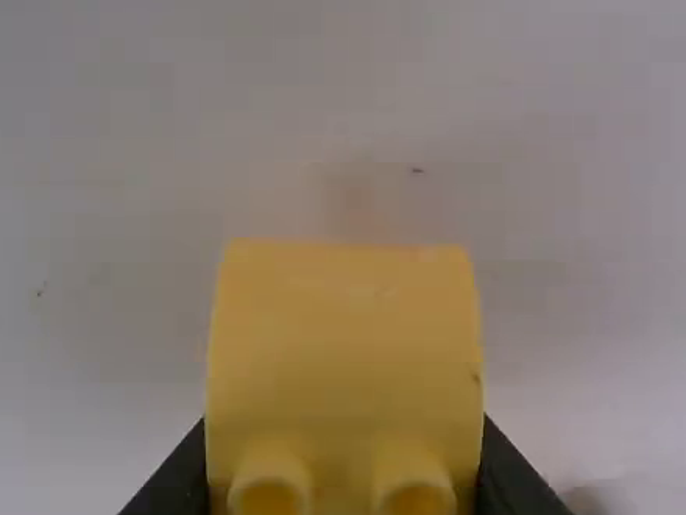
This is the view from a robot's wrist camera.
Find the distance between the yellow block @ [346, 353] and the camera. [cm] 7.3 cm
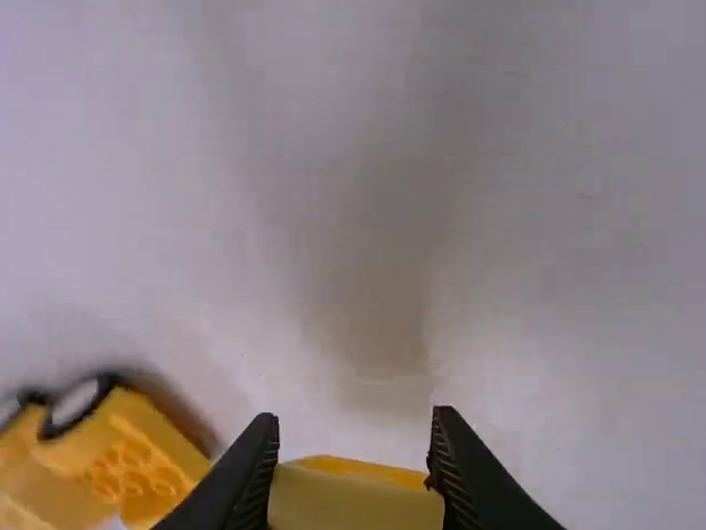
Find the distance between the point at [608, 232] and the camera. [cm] 9.0 cm
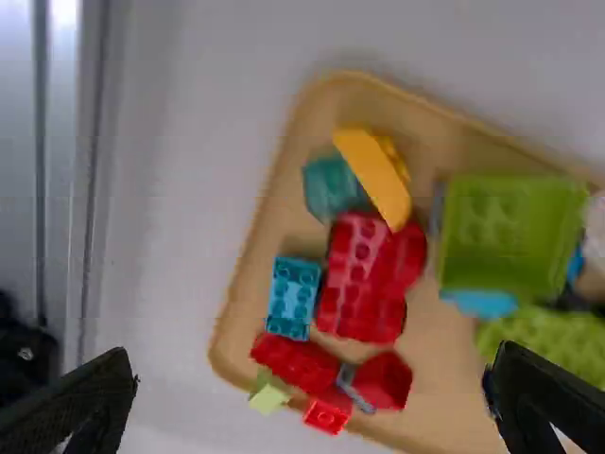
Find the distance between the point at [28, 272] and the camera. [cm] 28.3 cm
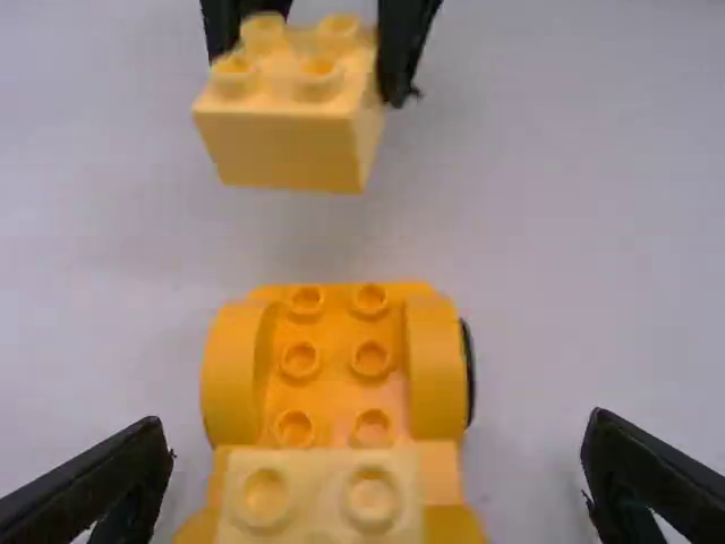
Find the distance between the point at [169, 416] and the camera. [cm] 11.8 cm
